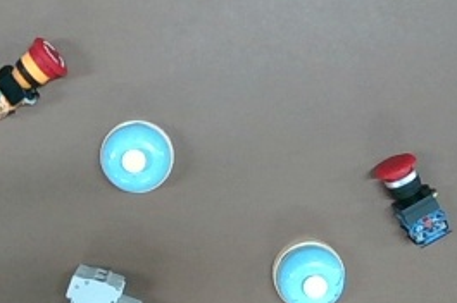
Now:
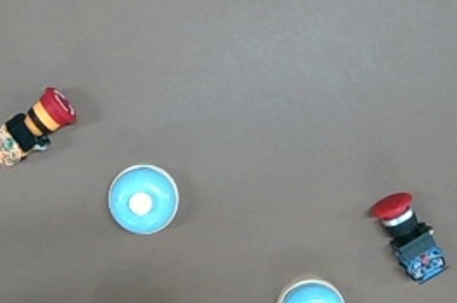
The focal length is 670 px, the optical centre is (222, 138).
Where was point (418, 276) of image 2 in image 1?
[419, 239]
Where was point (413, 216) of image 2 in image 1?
[416, 178]
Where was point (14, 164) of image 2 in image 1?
[1, 118]
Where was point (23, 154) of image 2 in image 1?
[10, 107]
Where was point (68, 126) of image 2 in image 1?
[58, 79]
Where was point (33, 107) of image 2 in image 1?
[21, 59]
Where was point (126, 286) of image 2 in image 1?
[118, 246]
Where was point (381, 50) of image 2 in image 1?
[389, 4]
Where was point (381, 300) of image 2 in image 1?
[381, 263]
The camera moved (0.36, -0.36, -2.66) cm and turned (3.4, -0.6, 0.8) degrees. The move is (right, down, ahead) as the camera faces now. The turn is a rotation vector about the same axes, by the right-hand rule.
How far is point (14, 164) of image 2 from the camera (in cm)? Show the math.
Same point in image 1: (1, 118)
Lens distortion: small
Without the rotation = (1, 118) rotated by (-3.4, 0.6, -0.8) degrees = (9, 161)
Shift in x = 9 − 14 = -5 px, too small to triangulate
Depth ≈ 59.3 cm
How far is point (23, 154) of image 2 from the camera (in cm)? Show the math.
Same point in image 1: (10, 107)
Lens distortion: small
Without the rotation = (10, 107) rotated by (-3.4, 0.6, -0.8) degrees = (18, 150)
Shift in x = 18 − 23 = -5 px, too small to triangulate
Depth ≈ 58.7 cm
